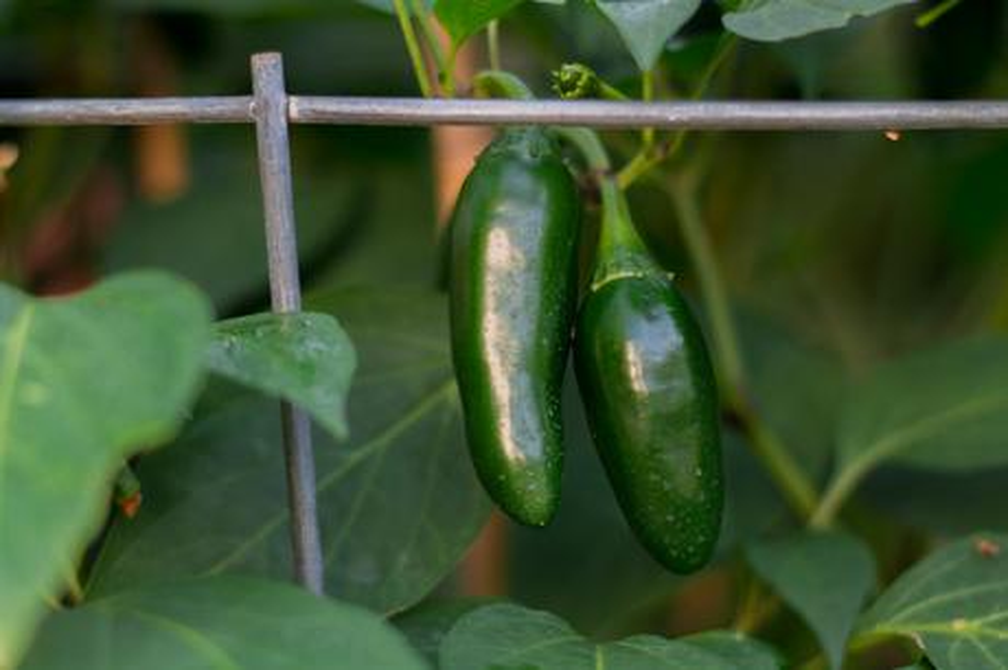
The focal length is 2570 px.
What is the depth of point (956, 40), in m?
0.755
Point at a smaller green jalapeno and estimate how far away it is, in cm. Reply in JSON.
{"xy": [649, 397], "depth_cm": 48.3}
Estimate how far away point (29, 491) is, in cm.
39.3
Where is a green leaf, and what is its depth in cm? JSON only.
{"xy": [360, 480], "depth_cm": 54.4}
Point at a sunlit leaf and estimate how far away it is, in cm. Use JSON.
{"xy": [290, 362], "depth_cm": 43.7}
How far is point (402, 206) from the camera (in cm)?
81.2
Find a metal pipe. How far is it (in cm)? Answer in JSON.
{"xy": [288, 303], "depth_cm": 48.1}
